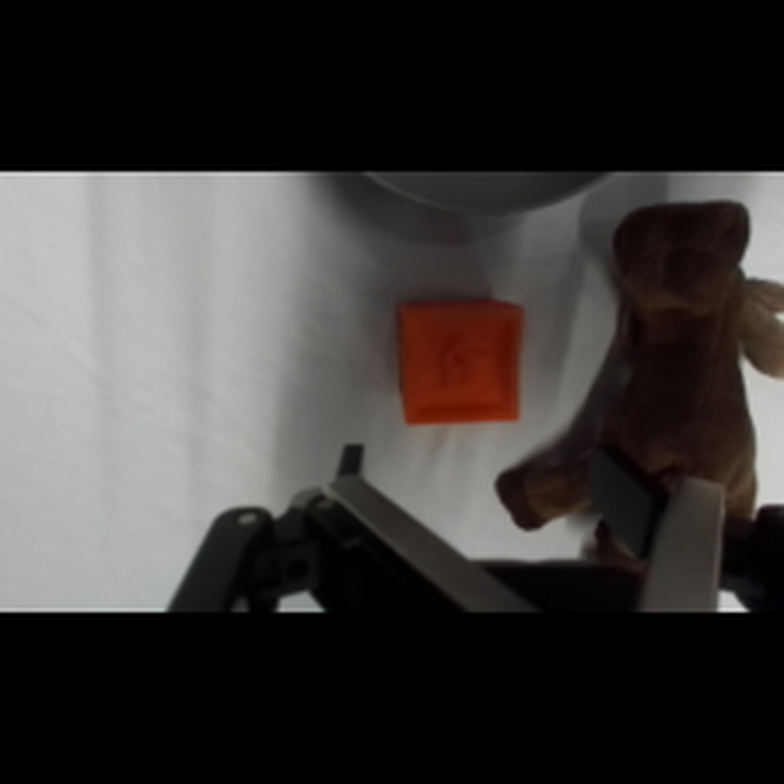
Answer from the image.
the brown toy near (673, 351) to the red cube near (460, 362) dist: 10.5 centimetres
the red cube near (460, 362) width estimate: 5.5 centimetres
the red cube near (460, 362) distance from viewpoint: 19.5 centimetres
